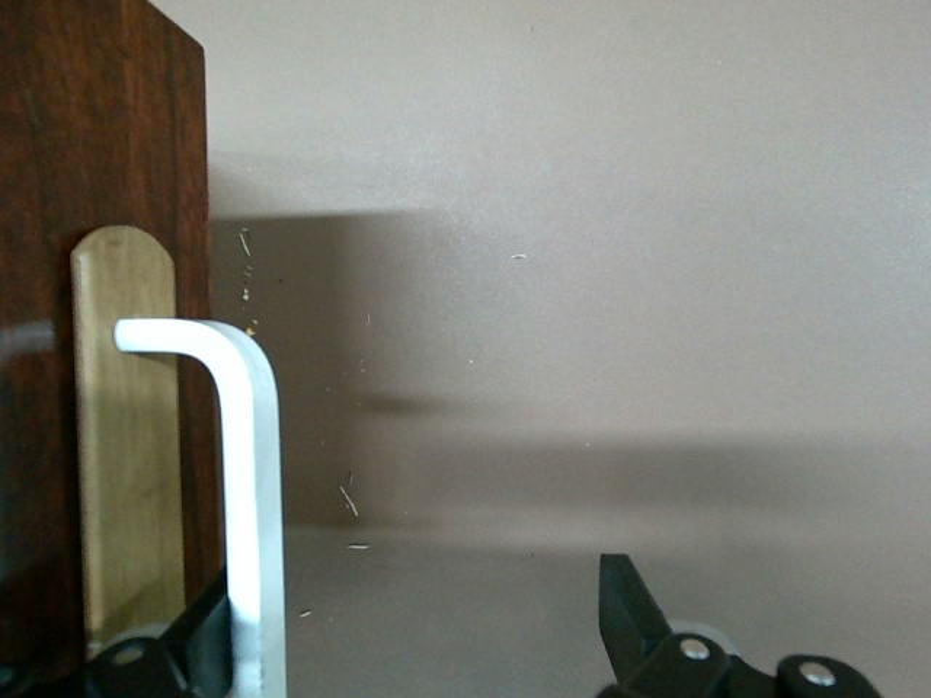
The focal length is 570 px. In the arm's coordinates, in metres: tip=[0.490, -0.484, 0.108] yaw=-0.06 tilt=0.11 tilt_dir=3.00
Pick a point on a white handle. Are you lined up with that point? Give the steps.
White handle: pixel (249, 482)
Where the gripper would land: (476, 461)
Offset right in the picture ≈ -0.030 m
Offset up in the picture ≈ 0.039 m (as if seen from straight overhead; perspective puts the point's pixel below the landing spot)
Picture right, in the arm's axes = (cos(yaw), sin(yaw)) = (cos(-0.06), sin(-0.06)) = (0.998, -0.060)
Picture up, in the arm's axes = (-sin(yaw), cos(yaw)) = (0.060, 0.998)
Move = offset right × picture right + offset up × picture up = -0.030 × (0.998, -0.060) + 0.039 × (0.060, 0.998) = (-0.028, 0.041) m
New position = tip + move = (0.490, -0.484) + (-0.028, 0.041) = (0.462, -0.443) m
Distance to move = √((-0.028)² + 0.041²) = 0.050 m
Lined up (within 0.02 m)? 0.050 ≥ 0.02, so no
